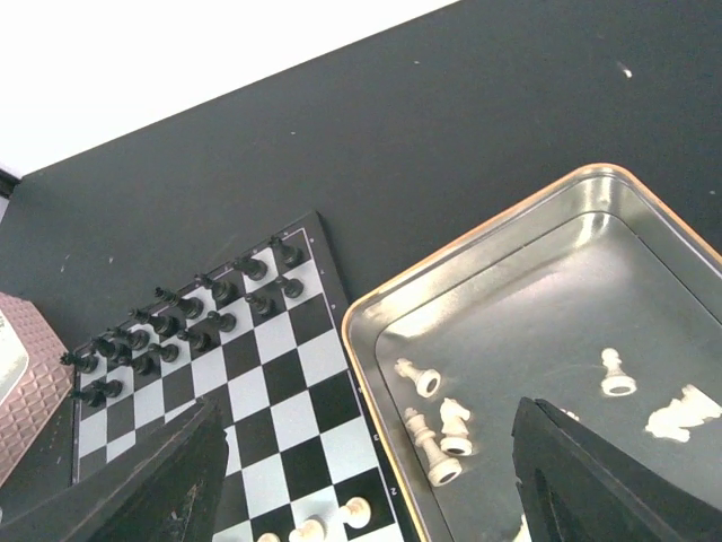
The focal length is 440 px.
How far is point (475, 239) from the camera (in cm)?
26.0
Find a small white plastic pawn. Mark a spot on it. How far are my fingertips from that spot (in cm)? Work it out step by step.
Where the fingertips would meet: at (369, 426), depth ≈ 9.6 cm
Small white plastic pawn: at (617, 384), depth ≈ 23.8 cm
Forward = object depth - fingertip depth = 23.8 - 9.6 = 14.2 cm
Right of the fingertips ≈ 14.0 cm
Down from the fingertips ≈ 2.8 cm
Straight-line distance = √(forward² + right² + down²) = √(14.2² + 14.0² + 2.8²) = 20.1 cm
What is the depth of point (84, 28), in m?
0.473
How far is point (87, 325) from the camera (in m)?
0.456
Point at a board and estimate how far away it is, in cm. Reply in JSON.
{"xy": [305, 446], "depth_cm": 28.6}
